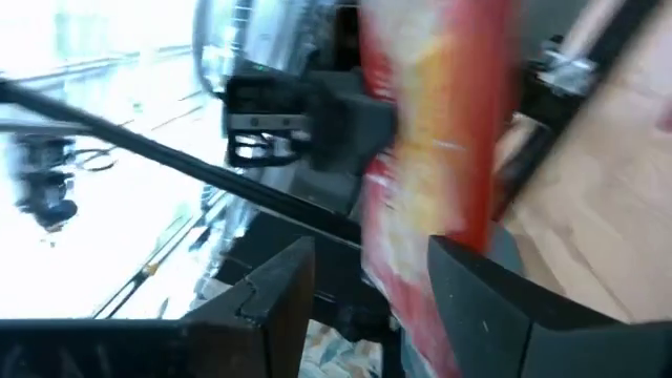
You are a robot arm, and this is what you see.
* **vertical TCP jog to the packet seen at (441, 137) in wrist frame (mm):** 32 up
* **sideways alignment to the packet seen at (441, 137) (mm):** 25 right
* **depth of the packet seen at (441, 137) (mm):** 116
